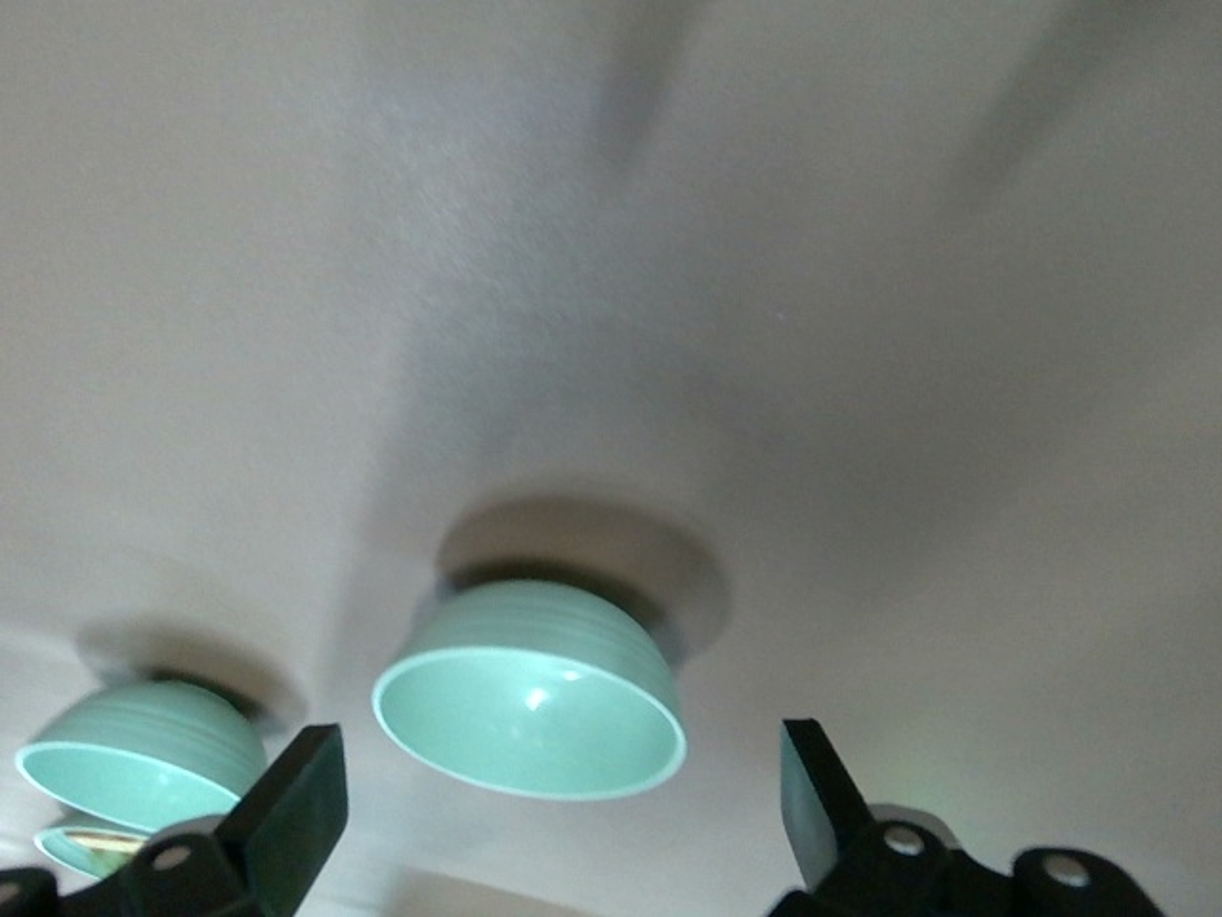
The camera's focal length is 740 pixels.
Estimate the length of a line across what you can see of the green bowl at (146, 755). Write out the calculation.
Physical size ≈ 12.6 cm
Opposite edges: (41, 786), (252, 726)
Size in the image = √((252 - 41)² + (786 - 726)²) = 219 px
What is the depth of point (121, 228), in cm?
22.5
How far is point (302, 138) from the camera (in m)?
0.200
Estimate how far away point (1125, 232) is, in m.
0.191
